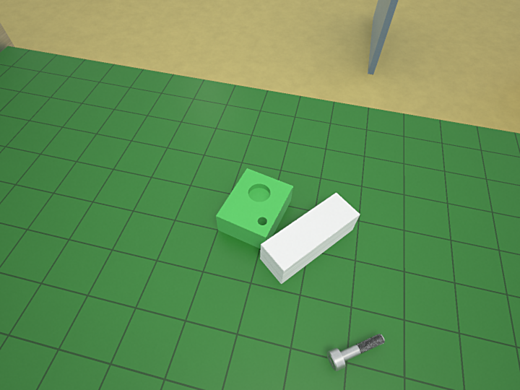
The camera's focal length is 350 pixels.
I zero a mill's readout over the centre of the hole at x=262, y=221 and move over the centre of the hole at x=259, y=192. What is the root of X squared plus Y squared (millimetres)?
40
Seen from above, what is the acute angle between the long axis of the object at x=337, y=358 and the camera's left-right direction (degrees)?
22
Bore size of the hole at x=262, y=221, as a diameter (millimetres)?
11
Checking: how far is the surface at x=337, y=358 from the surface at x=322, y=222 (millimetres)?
140
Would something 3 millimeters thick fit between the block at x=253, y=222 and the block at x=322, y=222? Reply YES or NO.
YES
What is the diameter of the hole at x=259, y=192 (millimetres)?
27
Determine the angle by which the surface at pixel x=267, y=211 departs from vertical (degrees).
90
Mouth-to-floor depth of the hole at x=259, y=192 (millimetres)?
9
